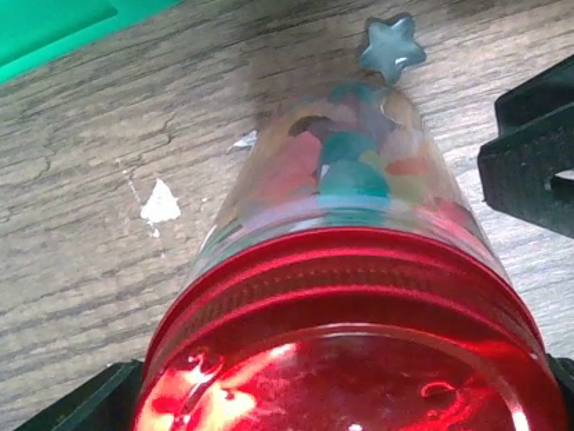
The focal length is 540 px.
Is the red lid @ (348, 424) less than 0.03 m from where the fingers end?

Yes.

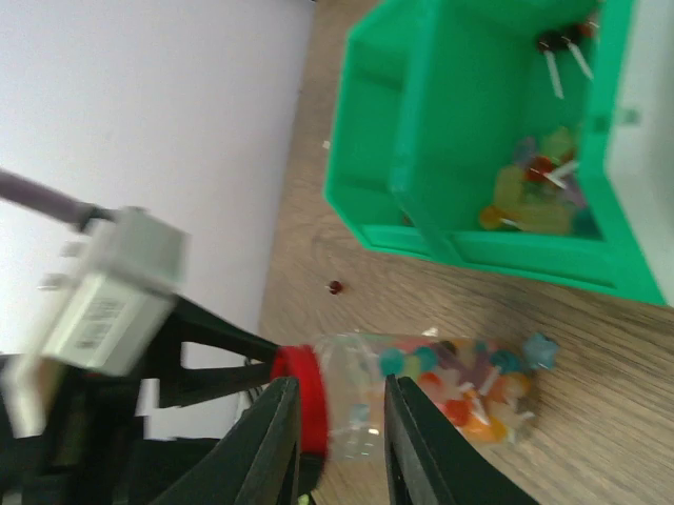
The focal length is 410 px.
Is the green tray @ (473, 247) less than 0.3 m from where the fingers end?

Yes.

